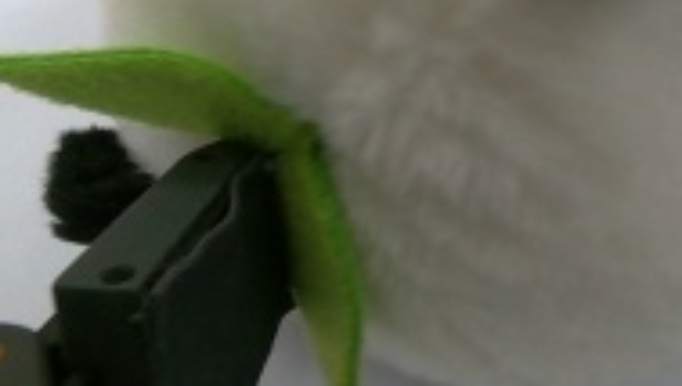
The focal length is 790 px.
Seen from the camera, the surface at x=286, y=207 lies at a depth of 93 mm.
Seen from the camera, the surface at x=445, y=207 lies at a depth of 79 mm.
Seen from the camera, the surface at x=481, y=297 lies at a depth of 83 mm.
